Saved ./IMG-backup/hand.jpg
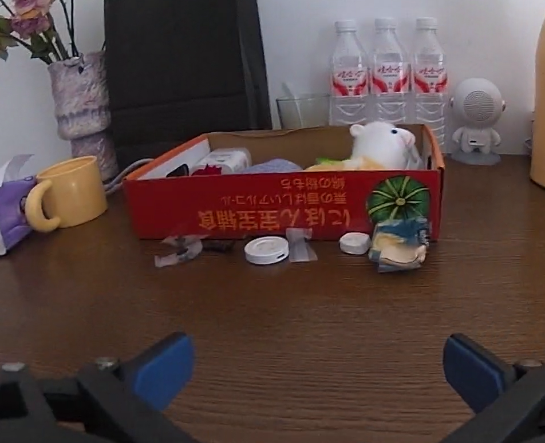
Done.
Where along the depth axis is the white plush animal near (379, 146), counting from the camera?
0.415 m
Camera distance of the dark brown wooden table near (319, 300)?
0.319 m
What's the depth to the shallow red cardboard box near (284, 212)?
0.410 m
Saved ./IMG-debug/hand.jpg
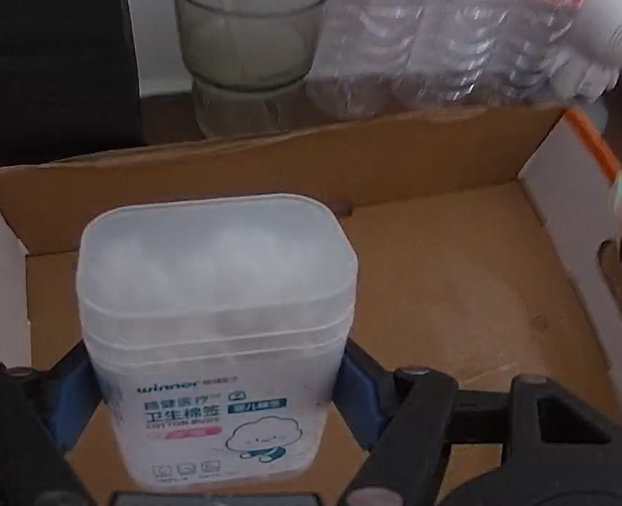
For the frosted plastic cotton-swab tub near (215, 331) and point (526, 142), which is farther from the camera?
point (526, 142)
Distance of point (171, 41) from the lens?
0.316 m
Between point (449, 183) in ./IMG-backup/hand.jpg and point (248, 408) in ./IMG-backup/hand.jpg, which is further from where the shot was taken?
point (449, 183) in ./IMG-backup/hand.jpg
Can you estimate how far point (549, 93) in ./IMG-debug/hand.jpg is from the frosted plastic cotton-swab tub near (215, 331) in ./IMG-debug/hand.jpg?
0.386 m
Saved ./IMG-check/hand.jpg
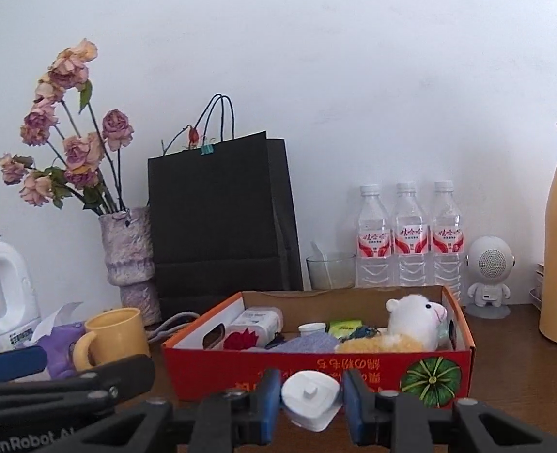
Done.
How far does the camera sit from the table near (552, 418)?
0.230 m
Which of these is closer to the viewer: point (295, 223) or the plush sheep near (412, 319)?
the plush sheep near (412, 319)
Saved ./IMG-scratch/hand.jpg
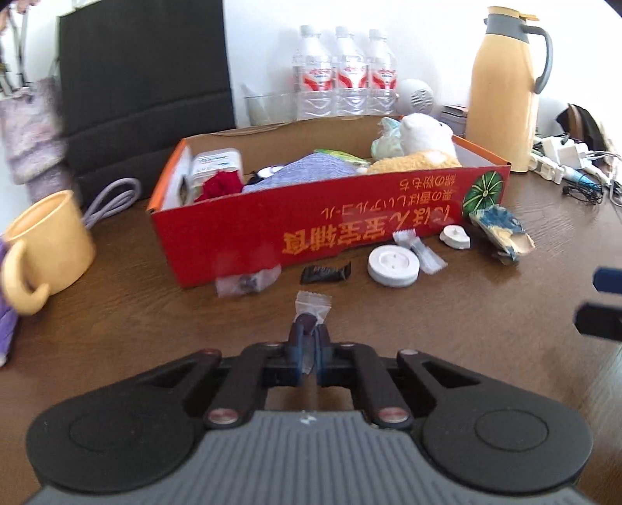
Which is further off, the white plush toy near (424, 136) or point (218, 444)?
the white plush toy near (424, 136)
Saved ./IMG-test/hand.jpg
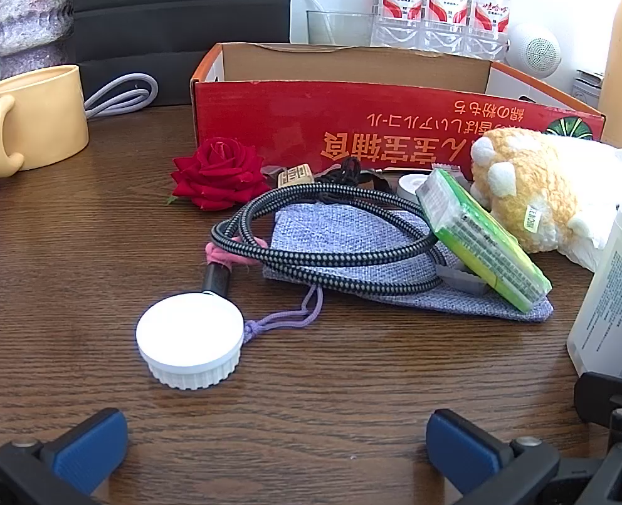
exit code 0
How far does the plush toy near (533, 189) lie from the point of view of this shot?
0.228 m
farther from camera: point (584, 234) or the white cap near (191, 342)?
point (584, 234)
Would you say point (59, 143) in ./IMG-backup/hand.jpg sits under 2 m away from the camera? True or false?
true
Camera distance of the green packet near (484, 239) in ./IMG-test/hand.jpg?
0.189 m
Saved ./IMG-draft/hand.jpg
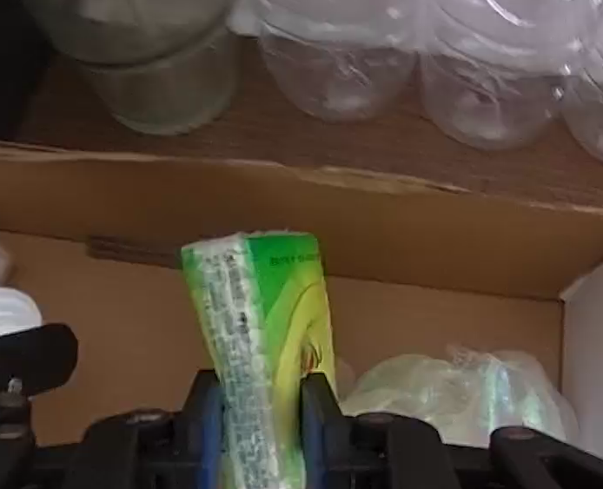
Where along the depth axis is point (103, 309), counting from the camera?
0.236 m
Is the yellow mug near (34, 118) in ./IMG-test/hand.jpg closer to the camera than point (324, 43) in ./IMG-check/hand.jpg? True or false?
true
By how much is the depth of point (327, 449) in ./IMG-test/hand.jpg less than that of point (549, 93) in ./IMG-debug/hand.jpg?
0.247 m
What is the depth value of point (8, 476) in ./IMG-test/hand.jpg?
0.069 m
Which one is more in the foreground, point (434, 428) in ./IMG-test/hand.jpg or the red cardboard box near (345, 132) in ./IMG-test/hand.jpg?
point (434, 428) in ./IMG-test/hand.jpg
